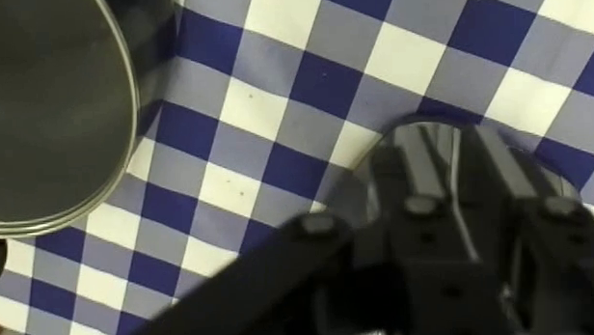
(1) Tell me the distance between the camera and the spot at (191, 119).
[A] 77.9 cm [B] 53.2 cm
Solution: B
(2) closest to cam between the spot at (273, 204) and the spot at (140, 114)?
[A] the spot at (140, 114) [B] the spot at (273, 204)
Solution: A
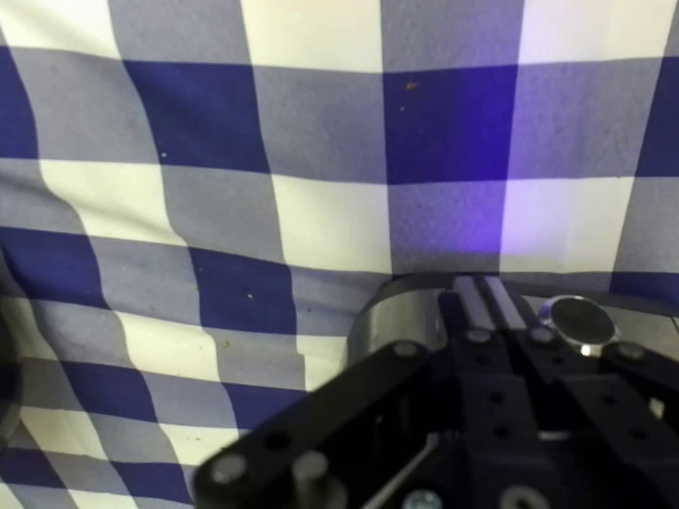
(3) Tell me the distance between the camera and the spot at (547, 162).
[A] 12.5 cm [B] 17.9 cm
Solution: B
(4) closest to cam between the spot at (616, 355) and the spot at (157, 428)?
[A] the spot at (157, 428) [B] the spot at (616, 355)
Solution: B
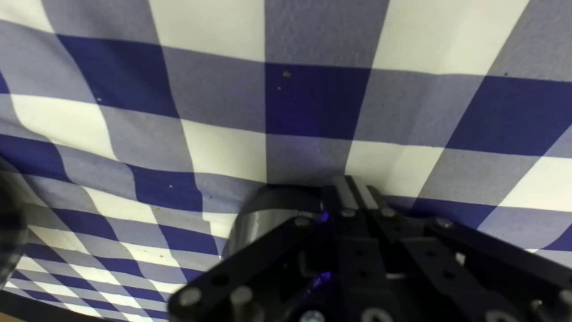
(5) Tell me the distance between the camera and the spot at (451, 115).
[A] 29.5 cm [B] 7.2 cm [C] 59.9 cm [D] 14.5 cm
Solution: D
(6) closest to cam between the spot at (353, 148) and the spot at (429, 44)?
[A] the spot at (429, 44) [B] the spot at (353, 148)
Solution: A
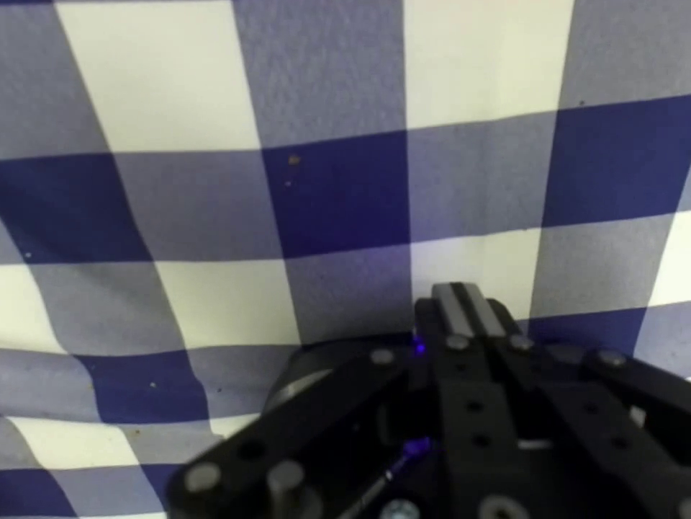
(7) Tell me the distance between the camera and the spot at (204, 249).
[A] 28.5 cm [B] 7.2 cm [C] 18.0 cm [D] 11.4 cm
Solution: C
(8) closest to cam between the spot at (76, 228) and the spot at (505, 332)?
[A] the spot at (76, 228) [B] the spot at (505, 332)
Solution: B
